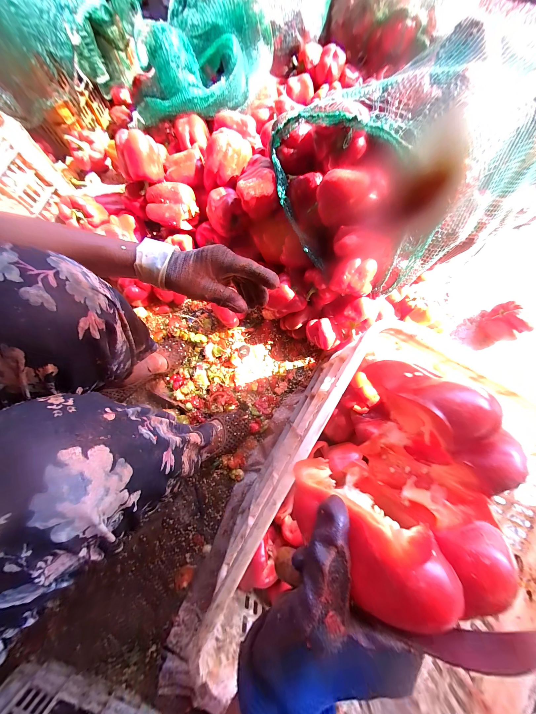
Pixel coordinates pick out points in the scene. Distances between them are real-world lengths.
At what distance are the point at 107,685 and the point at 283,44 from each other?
1.757 m

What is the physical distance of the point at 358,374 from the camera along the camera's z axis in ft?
1.325

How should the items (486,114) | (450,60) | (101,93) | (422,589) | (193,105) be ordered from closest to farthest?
(422,589)
(486,114)
(450,60)
(193,105)
(101,93)

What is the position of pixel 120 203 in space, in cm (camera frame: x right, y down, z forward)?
(-40.1, -41.7, 61.9)

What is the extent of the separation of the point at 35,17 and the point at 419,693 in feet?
4.573

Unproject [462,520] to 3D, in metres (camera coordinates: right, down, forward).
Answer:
(0.111, 0.093, 0.130)

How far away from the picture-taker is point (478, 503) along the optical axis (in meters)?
0.139

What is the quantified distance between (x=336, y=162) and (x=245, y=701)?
26.90 inches

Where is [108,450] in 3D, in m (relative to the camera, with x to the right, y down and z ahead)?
(-0.090, 0.053, 0.129)

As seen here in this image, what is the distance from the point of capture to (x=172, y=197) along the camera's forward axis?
0.544 metres

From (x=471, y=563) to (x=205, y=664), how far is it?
1.160ft

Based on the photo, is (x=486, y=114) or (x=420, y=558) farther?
(x=486, y=114)

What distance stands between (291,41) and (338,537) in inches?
50.63

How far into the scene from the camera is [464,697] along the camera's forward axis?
298mm

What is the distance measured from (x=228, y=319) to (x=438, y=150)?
18.72 inches

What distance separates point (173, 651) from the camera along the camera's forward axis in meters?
0.476

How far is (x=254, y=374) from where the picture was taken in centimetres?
62.2

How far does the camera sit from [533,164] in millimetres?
390

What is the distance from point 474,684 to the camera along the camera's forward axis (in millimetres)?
296

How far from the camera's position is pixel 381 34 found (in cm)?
69.5

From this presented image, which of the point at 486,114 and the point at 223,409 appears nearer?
the point at 486,114

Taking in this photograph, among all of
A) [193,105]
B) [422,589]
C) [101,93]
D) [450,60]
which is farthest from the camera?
[101,93]

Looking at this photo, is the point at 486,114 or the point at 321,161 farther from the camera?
the point at 321,161
